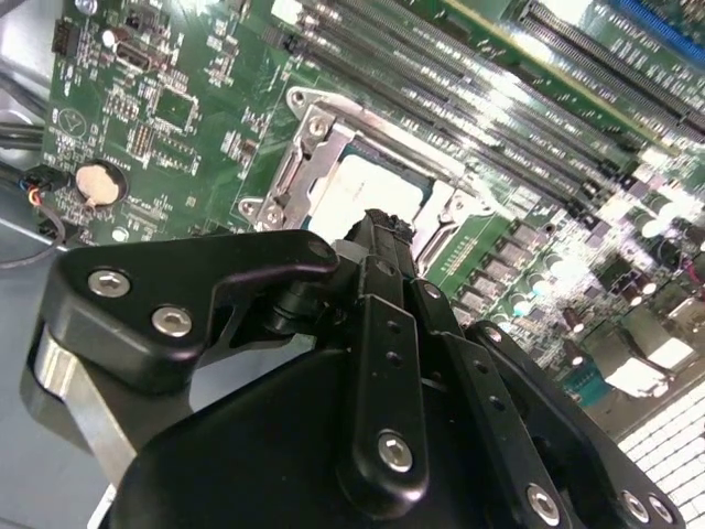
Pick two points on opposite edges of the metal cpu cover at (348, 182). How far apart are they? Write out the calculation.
Actual size ≈ 8.3 cm
Opposite edges: (284, 155), (456, 230)
Apparent size = sqrt((456 - 284)^2 + (230 - 155)^2) = 188 px
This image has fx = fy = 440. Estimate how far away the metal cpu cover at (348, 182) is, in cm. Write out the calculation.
Depth = focal length * actual size / apparent size = 440 * 8.3 / 188 = 19.4 cm
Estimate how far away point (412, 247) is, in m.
0.203
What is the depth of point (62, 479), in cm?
14.4
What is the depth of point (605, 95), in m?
0.168
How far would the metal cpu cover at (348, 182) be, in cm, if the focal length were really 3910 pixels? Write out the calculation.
Depth = focal length * actual size / apparent size = 3910 * 8.3 / 188 = 172.6 cm
